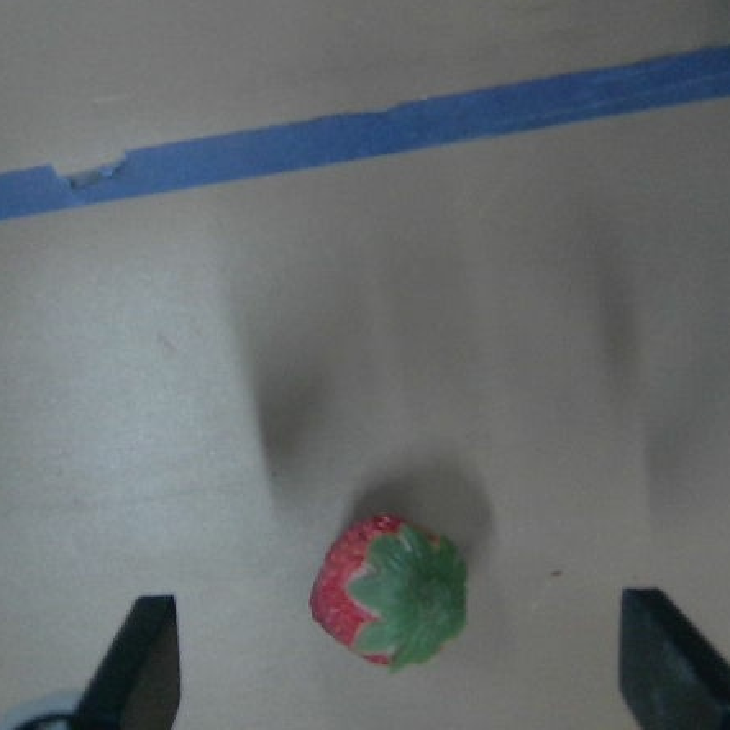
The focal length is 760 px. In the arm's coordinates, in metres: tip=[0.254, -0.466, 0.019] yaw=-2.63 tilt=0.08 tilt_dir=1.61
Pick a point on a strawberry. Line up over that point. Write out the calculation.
Strawberry: pixel (387, 597)
Going straight down, the gripper lands at: (394, 612)
Gap right in the image ≈ -0.002 m
Gap up in the image ≈ 0.005 m
Image right, in the arm's axes = (cos(yaw), sin(yaw)) = (cos(-2.63), sin(-2.63)) = (-0.872, -0.490)
Image up, in the arm's axes = (-sin(yaw), cos(yaw)) = (0.490, -0.872)
Move = gap right × image right + gap up × image up = -0.002 × (-0.872, -0.490) + 0.005 × (0.490, -0.872) = (0.004, -0.003) m
New position = tip + move = (0.254, -0.466) + (0.004, -0.003) = (0.258, -0.469) m
Distance to move = √(0.004² + (-0.003)²) = 0.005 m
Lined up to begin with (within 0.02 m)? 0.005 < 0.02, so yes
